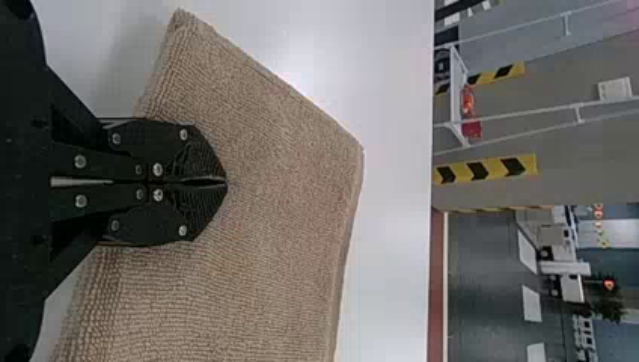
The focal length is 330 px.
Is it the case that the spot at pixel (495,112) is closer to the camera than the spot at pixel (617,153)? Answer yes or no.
no

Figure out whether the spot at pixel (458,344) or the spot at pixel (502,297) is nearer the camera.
the spot at pixel (458,344)

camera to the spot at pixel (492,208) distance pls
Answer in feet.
about 7.7 feet

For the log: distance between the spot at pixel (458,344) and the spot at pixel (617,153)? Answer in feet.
about 5.6 feet

